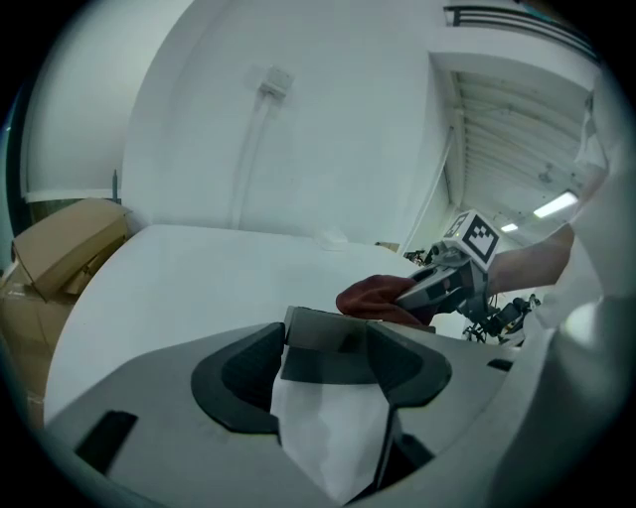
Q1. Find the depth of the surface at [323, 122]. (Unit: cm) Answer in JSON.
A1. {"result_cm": 46.7}

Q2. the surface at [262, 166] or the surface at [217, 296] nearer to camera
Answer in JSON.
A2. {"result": "surface at [217, 296]"}

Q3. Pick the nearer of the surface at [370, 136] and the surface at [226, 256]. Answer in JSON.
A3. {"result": "surface at [226, 256]"}

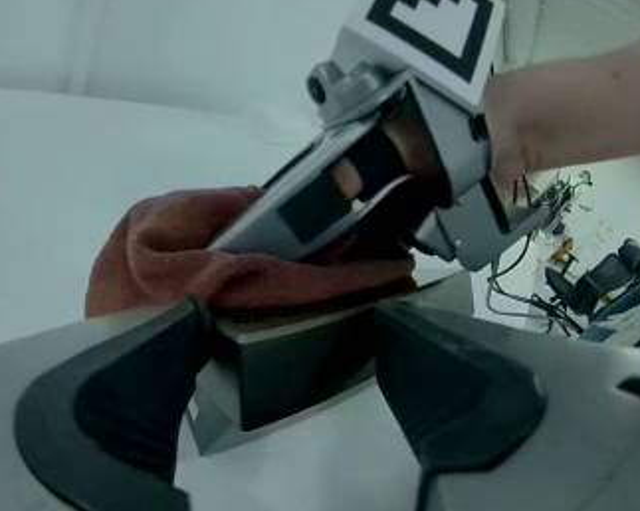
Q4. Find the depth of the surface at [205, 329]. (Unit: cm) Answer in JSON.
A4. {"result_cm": 10.1}

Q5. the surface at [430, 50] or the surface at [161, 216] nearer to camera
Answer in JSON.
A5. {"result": "surface at [430, 50]"}

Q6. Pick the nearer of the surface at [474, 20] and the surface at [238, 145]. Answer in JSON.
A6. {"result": "surface at [474, 20]"}

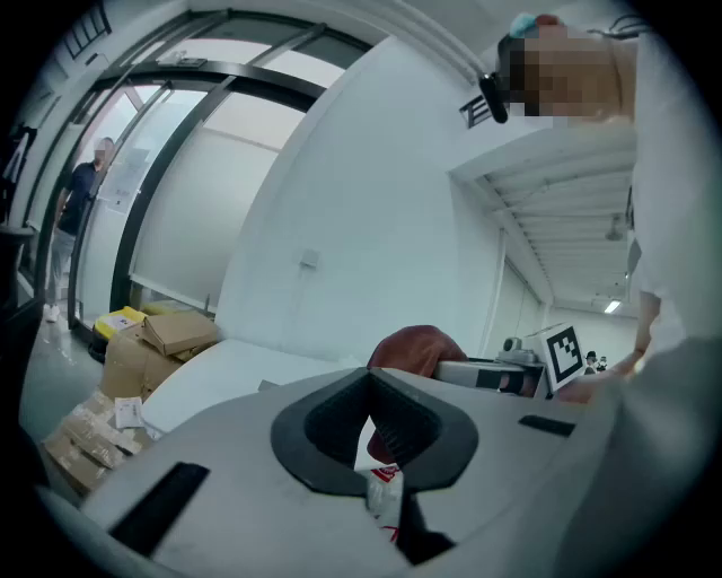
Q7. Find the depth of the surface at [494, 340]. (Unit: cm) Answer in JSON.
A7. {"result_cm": 208.1}

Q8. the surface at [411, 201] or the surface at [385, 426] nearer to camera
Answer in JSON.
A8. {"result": "surface at [385, 426]"}

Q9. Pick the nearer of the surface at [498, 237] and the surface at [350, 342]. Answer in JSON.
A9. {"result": "surface at [350, 342]"}

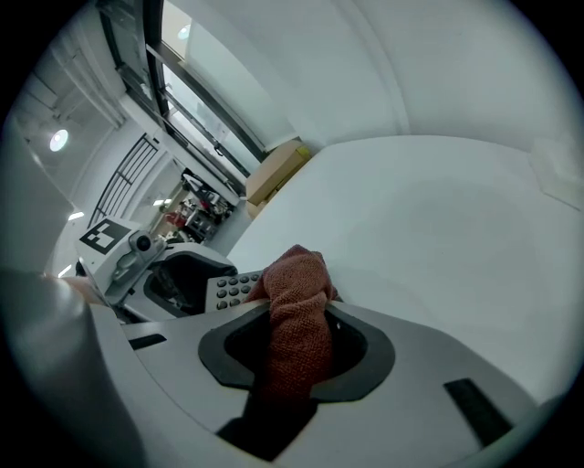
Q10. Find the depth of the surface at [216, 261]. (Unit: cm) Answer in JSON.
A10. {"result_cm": 13.9}

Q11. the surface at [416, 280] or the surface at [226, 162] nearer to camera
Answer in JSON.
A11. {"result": "surface at [416, 280]"}

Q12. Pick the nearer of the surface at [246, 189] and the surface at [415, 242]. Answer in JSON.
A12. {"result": "surface at [415, 242]"}

